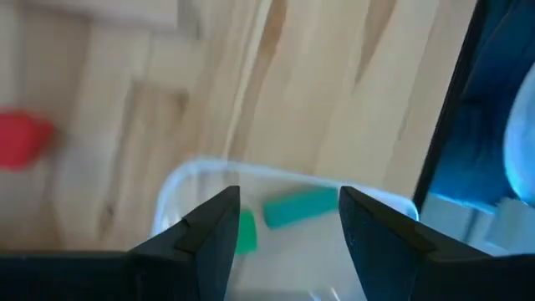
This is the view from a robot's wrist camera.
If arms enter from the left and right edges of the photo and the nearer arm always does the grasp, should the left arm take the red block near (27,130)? yes
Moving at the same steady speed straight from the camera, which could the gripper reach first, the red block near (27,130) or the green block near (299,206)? the red block
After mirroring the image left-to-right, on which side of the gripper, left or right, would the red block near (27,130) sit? right
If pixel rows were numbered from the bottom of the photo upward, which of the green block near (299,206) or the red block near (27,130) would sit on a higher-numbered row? the red block
